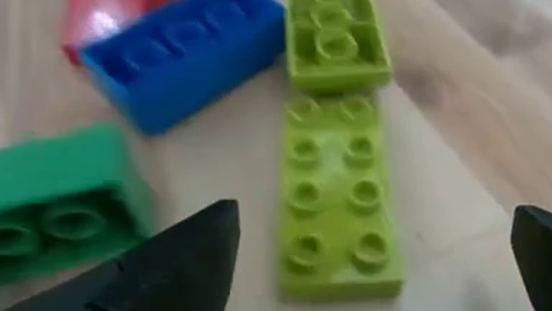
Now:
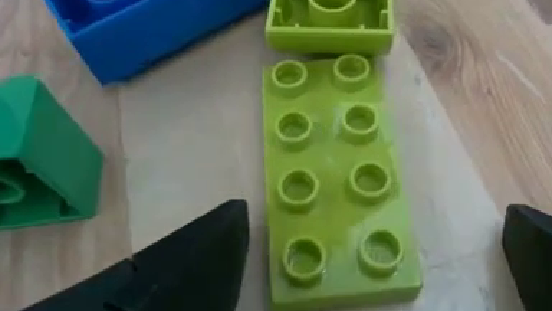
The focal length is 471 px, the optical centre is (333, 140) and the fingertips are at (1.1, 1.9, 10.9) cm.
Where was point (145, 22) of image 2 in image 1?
[182, 78]
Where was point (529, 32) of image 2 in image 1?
[487, 66]
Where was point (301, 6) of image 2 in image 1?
[308, 58]
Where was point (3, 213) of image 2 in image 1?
[76, 247]
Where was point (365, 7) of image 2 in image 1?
[362, 54]
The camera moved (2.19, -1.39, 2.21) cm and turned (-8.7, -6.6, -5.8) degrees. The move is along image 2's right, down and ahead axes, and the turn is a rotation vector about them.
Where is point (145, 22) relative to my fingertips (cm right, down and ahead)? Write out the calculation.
Same point in image 1: (182, 78)
Lens distortion: small
Without the rotation = (182, 78) rotated by (8.7, 6.6, 5.8) degrees = (247, -6)
Shift in x = 247 - 145 = 102 px
Pixels from centre = 247 - 333 = -86 px
Depth = (focal length * move right - pixels from centre * move ahead) / shift = (471 * 2.19 - (-86) * 2.21) / 102 = (1031.49 - (-190.06)) / 102 = 1221.55 / 102 = 12.0 cm
Right of the camera = (x - centre x) * depth / focal length = (145 - 333) * 12.0 / 471 = -4.8 cm
Down from the camera = (y - centre y) * depth / focal length = (22 - 140) * 12.0 / 471 = -3.0 cm
Offset = (right, down, depth) - fingertips = (-4.8, -3.0, 12.0) - (1.1, 1.9, 10.9) = (-5.9, -4.9, 1.1) cm
Between the fingers? no
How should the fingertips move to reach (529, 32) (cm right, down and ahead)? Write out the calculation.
Same point in image 1: (487, 66)
Lens distortion: small
Without the rotation = (487, 66) rotated by (8.7, 6.6, 5.8) degrees = (568, 5)
Shift in x = 568 - 529 = 39 px
Pixels from centre = 568 - 333 = 235 px
Depth = (focal length * move right - pixels from centre * move ahead) / shift = (471 * 2.19 - 235 * 2.21) / 39 = (1031.49 - 519.35) / 39 = 512.14 / 39 = 13.1 cm
Right of the camera = (x - centre x) * depth / focal length = (529 - 333) * 13.1 / 471 = 5.5 cm
Down from the camera = (y - centre y) * depth / focal length = (32 - 140) * 13.1 / 471 = -3.0 cm
Offset = (right, down, depth) - fingertips = (5.5, -3.0, 13.1) - (1.1, 1.9, 10.9) = (4.4, -4.9, 2.2) cm
Between the fingers? no
